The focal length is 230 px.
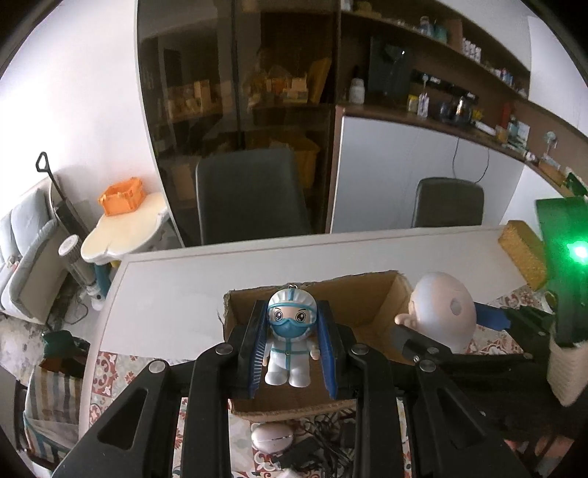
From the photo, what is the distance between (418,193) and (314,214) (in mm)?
775

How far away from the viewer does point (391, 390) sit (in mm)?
55

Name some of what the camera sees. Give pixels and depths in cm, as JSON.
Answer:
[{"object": "small figurine", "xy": [290, 342], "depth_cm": 10.4}, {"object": "light", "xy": [445, 309], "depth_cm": 12.9}, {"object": "open cardboard box", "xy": [371, 305], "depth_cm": 32.8}]

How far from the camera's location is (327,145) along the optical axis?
994mm

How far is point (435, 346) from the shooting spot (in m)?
0.10

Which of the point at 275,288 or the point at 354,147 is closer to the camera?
the point at 275,288

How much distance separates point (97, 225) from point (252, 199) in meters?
1.13

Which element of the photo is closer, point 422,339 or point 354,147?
point 422,339

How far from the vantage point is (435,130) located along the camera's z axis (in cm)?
80.0

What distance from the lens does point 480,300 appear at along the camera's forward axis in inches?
15.99

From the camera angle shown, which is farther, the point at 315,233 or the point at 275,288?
the point at 315,233

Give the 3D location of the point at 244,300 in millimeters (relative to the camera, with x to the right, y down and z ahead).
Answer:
(-57, 62, 268)

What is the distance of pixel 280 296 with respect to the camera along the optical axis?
112 mm

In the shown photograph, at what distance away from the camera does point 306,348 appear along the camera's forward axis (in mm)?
109

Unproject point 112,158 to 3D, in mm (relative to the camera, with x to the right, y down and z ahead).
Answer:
(-1203, -614, 1068)

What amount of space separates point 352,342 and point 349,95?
1.18 meters

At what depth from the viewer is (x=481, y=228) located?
0.62m

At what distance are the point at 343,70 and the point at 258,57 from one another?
20.29 inches
